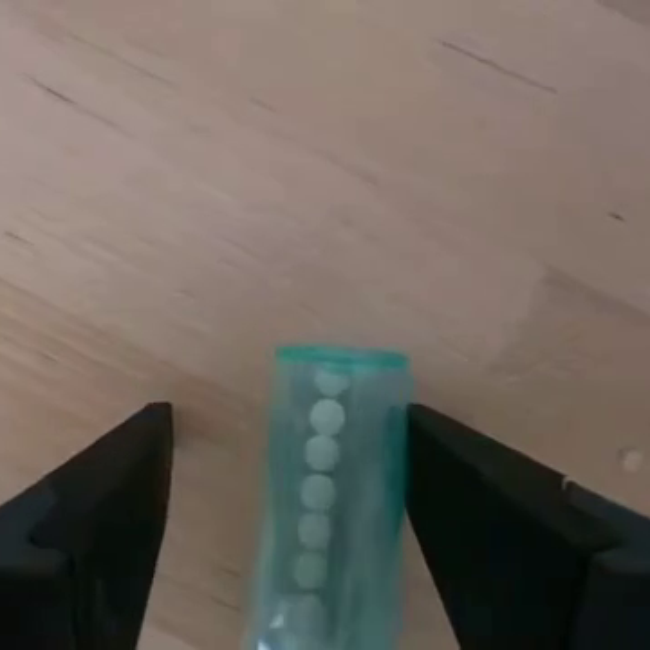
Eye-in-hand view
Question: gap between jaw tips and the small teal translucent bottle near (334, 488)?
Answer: about 1.5cm

